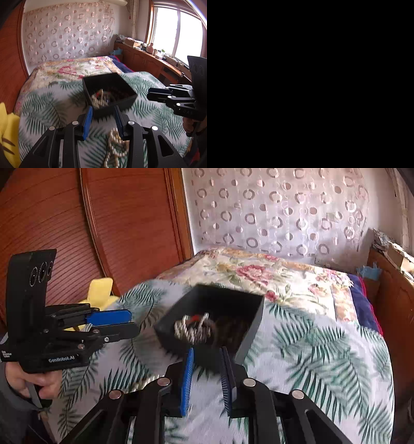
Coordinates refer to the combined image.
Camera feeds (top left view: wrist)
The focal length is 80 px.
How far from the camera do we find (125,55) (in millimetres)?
1785

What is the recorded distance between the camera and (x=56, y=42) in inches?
55.16

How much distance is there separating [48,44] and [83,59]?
1103 mm

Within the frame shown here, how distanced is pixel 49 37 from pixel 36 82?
4.422 feet

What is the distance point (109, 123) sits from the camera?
0.647 ft

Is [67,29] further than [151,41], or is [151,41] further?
[151,41]

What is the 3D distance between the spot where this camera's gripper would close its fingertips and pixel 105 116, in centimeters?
9.1

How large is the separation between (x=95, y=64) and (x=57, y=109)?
104.8 cm

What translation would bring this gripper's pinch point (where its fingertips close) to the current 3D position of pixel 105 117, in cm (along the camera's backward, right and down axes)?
(-7.9, 0.6, 4.7)

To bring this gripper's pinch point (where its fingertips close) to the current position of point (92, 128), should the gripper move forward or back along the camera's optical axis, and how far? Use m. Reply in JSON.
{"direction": "forward", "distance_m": 0.051}

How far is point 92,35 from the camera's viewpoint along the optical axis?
5.451 ft

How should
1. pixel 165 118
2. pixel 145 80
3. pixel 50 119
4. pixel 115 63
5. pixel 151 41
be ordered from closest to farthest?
pixel 50 119 → pixel 165 118 → pixel 145 80 → pixel 115 63 → pixel 151 41

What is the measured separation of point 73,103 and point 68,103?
0.014 metres

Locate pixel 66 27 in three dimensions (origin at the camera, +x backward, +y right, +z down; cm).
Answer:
(-127.0, -84.3, -138.8)

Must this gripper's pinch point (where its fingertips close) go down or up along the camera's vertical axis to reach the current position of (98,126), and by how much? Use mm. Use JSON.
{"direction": "down", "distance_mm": 64}

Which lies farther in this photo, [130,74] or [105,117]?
[130,74]

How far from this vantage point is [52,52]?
148.8 centimetres

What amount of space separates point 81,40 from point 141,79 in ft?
6.073

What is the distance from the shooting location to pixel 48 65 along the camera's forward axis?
0.990m

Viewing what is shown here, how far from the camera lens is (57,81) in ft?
2.256

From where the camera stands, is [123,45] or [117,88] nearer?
[117,88]

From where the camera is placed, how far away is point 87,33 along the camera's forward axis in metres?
1.591

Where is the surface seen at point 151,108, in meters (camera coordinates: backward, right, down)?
(-0.243, 0.174, 0.073)

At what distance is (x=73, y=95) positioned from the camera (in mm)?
260

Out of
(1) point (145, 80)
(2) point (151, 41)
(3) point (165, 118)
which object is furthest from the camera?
(2) point (151, 41)

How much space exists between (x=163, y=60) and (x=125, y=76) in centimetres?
140.1

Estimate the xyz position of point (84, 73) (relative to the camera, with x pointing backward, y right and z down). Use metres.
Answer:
(-0.929, -0.226, -0.175)
